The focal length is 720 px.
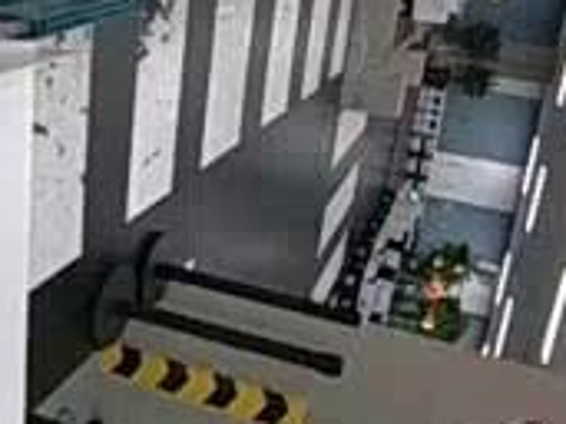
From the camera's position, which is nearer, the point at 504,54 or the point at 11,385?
the point at 11,385

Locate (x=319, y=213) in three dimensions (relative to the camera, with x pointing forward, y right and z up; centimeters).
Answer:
(692.7, 32.8, -0.3)

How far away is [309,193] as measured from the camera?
6189mm

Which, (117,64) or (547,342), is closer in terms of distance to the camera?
(117,64)

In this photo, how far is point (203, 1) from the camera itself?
290.0cm

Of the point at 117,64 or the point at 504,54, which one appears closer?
the point at 117,64

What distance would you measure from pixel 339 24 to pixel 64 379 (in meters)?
4.098

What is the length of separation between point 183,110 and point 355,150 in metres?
5.487

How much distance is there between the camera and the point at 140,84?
2.517 meters

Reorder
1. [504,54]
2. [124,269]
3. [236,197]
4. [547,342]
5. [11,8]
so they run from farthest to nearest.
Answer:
[504,54], [547,342], [236,197], [124,269], [11,8]

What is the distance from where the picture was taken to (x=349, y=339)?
322.4 cm

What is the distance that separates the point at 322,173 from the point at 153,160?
12.663 feet

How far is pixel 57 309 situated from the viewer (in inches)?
91.42

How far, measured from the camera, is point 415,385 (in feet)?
9.400

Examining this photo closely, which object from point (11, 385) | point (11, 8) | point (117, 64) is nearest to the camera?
point (11, 8)

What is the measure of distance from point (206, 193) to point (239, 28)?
0.827 metres

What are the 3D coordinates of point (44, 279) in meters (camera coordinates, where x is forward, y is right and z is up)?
(2.195, -0.741, -0.209)

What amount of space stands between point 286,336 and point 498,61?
12.608 metres

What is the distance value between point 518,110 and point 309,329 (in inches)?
493.64

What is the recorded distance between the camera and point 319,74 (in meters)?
5.467

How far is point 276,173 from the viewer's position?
4.861 meters

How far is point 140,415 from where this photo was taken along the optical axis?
2.771 meters

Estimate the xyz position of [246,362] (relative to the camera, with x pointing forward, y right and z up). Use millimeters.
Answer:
(2801, -147, -570)
